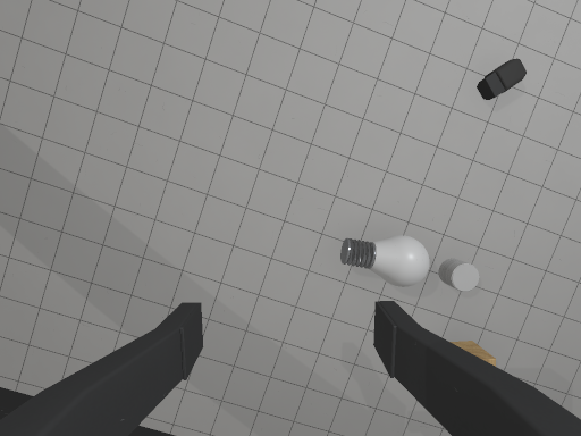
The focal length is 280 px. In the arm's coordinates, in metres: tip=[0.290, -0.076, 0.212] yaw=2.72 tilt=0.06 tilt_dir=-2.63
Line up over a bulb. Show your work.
Bulb: pixel (389, 259)
Where the gripper would land: (283, 257)
Gap right in the image ~ 0.095 m
Gap up in the image ~ 0.006 m
Image right, in the arm's axes = (cos(yaw), sin(yaw)) = (cos(2.72), sin(2.72)) = (-0.912, 0.409)
Image up, in the arm's axes = (-sin(yaw), cos(yaw)) = (-0.409, -0.912)
Move = gap right * image right + gap up * image up = 0.095 * (-0.912, 0.409) + 0.006 * (-0.409, -0.912) = (-0.089, 0.033) m
Target = tip + move = (0.290, -0.076) + (-0.089, 0.033) = (0.201, -0.043) m
Length of the move = sqrt((-0.089)**2 + 0.033**2) = 0.095 m
Already lined up (within 0.02 m)? 0.095 >= 0.02, so no
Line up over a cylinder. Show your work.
Cylinder: pixel (459, 275)
Where the gripper would land: (283, 257)
Gap right in the image ~ 0.172 m
Gap up in the image ~ -0.016 m
Image right, in the arm's axes = (cos(yaw), sin(yaw)) = (cos(2.72), sin(2.72)) = (-0.912, 0.409)
Image up, in the arm's axes = (-sin(yaw), cos(yaw)) = (-0.409, -0.912)
Move = gap right * image right + gap up * image up = 0.172 * (-0.912, 0.409) + (-0.016) * (-0.409, -0.912) = (-0.150, 0.085) m
Target = tip + move = (0.290, -0.076) + (-0.150, 0.085) = (0.140, 0.009) m
Length of the move = sqrt((-0.150)**2 + 0.085**2) = 0.172 m
Already lined up (within 0.02 m)? 0.172 >= 0.02, so no
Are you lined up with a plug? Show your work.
Plug: pixel (502, 78)
Where the gripper would land: (283, 257)
Gap right in the image ~ 0.207 m
Gap up in the image ~ 0.171 m
Image right, in the arm's axes = (cos(yaw), sin(yaw)) = (cos(2.72), sin(2.72)) = (-0.912, 0.409)
Image up, in the arm's axes = (-sin(yaw), cos(yaw)) = (-0.409, -0.912)
Move = gap right * image right + gap up * image up = 0.207 * (-0.912, 0.409) + 0.171 * (-0.409, -0.912) = (-0.259, -0.071) m
Target = tip + move = (0.290, -0.076) + (-0.259, -0.071) = (0.031, -0.147) m
Length of the move = sqrt((-0.259)**2 + (-0.071)**2) = 0.269 m
Lined up (within 0.02 m)? 0.269 >= 0.02, so no
